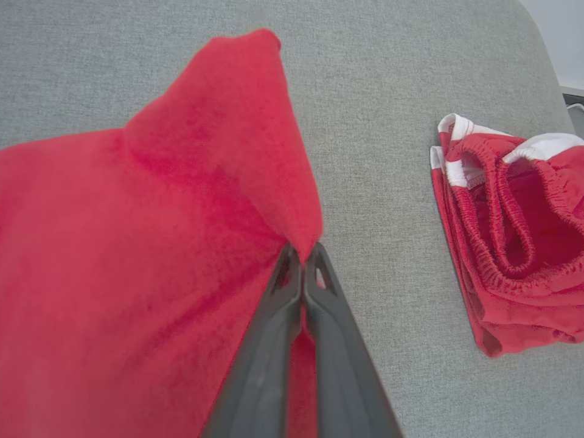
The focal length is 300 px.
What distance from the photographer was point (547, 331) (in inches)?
7.54

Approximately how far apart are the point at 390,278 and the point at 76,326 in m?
0.172

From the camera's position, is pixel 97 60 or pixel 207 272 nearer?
pixel 207 272

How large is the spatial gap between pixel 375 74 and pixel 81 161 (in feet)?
0.671

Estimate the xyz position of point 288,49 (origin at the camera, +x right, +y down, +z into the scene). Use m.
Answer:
(-0.002, -0.125, 0.220)

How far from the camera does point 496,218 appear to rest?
18.4 cm

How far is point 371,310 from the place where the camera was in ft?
0.610

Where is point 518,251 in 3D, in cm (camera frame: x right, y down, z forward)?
(14.6, 2.1, 18.1)

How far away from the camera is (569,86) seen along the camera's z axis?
0.641m

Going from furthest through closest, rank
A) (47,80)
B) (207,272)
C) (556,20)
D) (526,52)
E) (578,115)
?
1. (578,115)
2. (556,20)
3. (526,52)
4. (47,80)
5. (207,272)

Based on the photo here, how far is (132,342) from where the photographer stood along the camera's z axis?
0.146 m

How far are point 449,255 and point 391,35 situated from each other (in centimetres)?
18.6

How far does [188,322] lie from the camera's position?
0.152 metres

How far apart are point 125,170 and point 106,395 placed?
110mm

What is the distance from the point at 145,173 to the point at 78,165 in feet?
0.121

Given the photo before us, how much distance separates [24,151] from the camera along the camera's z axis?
0.167 meters

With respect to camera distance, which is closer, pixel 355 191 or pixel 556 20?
pixel 355 191

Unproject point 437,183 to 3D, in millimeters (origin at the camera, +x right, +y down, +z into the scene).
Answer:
(105, -26, 209)

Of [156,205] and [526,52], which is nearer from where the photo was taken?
[156,205]

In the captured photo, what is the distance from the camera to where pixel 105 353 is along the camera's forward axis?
0.143 metres

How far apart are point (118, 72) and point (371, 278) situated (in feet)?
0.691

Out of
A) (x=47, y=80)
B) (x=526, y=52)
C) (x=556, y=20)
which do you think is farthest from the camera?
(x=556, y=20)

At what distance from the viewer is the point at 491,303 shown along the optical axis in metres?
0.181
